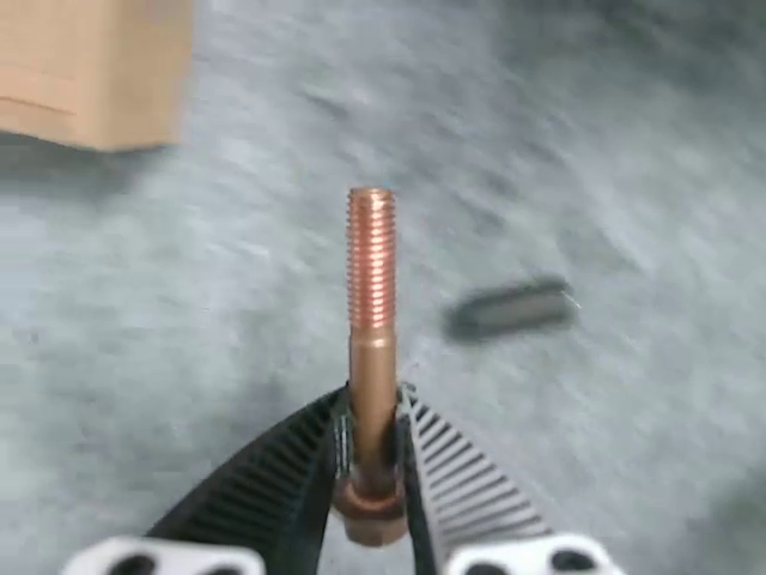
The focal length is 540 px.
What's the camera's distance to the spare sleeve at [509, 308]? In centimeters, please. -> 20.2 cm, roughly.
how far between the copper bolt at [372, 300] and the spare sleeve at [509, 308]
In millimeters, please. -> 110 mm
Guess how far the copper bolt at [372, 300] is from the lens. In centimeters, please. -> It's about 10.4 cm away.
